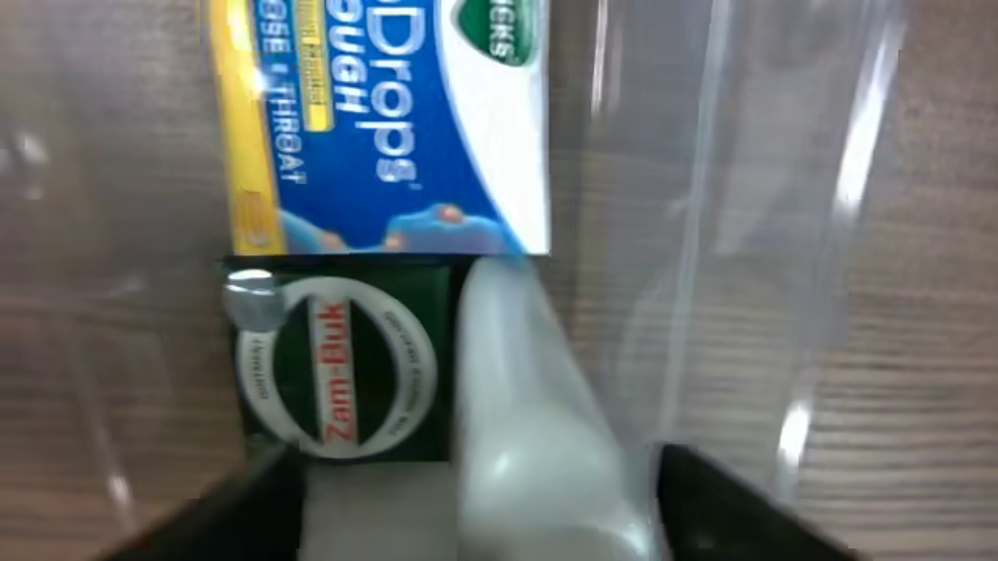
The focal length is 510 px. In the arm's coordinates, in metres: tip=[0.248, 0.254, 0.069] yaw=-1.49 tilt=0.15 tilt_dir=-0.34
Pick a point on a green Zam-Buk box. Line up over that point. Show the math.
Green Zam-Buk box: at (337, 366)
Where the gripper would land: (493, 464)
Error right in the picture ≈ -0.040 m
Error up in the picture ≈ -0.001 m
Picture right, in the arm's axes = (cos(yaw), sin(yaw)) = (cos(-1.49), sin(-1.49)) = (0.081, -0.997)
Picture up, in the arm's axes = (-sin(yaw), cos(yaw)) = (0.997, 0.081)
Move = error right × picture right + error up × picture up = -0.040 × (0.081, -0.997) + (-0.001) × (0.997, 0.081) = (-0.004, 0.040) m
Goal = tip + move = (0.248, 0.254) + (-0.004, 0.040) = (0.244, 0.294) m
Distance to move = √((-0.004)² + 0.040²) = 0.040 m
Lined up already (within 0.02 m)? 0.040 ≥ 0.02, so no
